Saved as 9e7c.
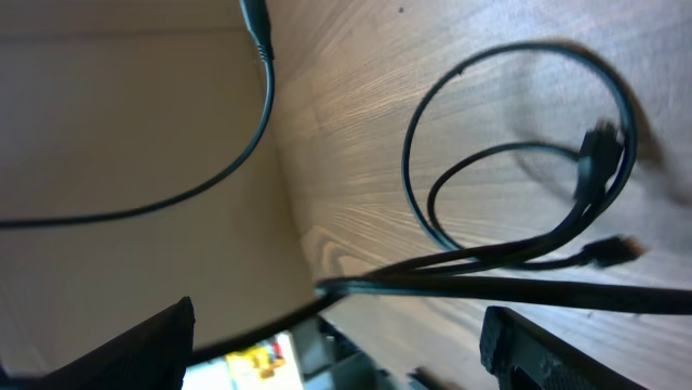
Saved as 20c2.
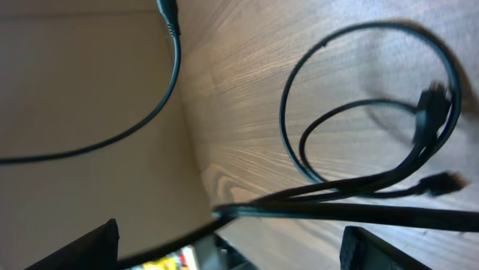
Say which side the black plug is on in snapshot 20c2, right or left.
right
